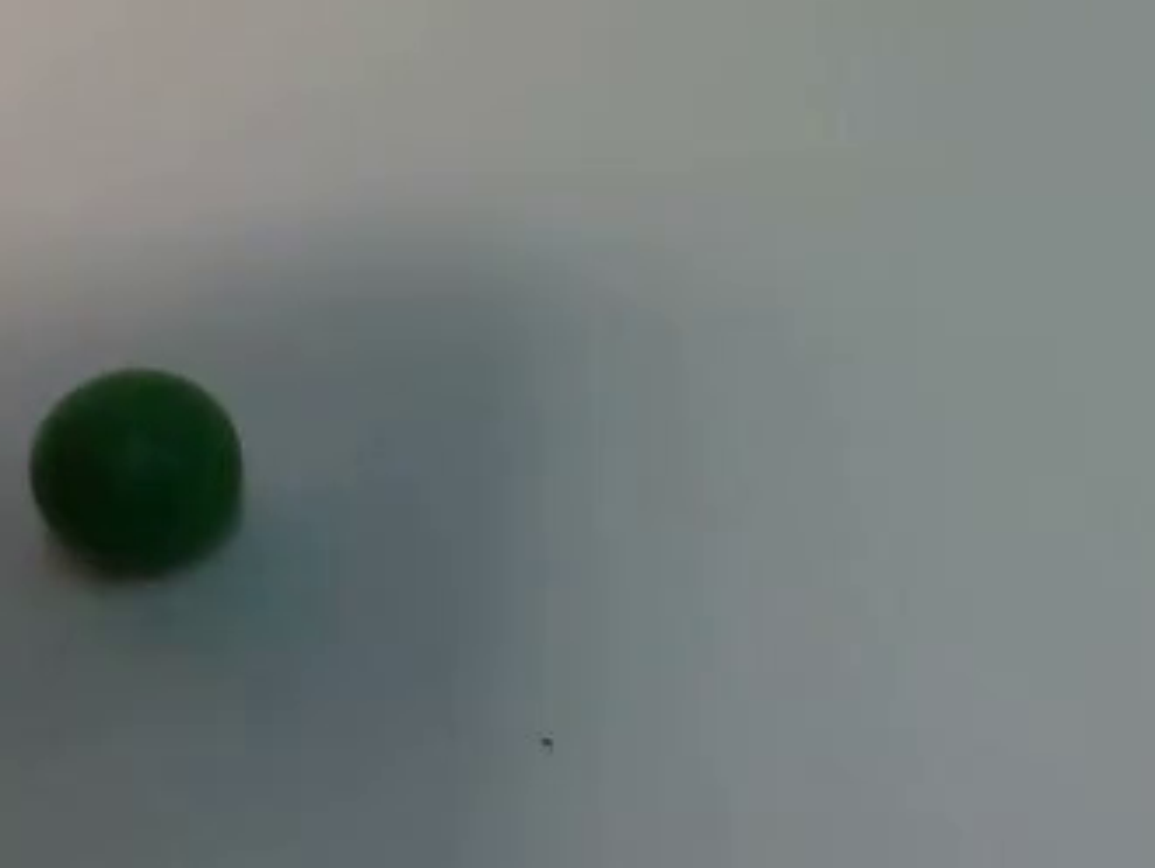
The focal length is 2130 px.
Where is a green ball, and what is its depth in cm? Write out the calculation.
Location: (141, 460)
Opposite edges: (92, 379), (185, 564)
Size in the image = sqrt((185 - 92)^2 + (564 - 379)^2) = 207 px
Actual size: about 4.5 cm
Distance from the camera = focal length * actual size / size in the image = 2130 * 4.5 / 207 = 46.3 cm
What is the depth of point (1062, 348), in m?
0.507
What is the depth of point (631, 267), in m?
0.532
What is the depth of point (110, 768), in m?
0.440
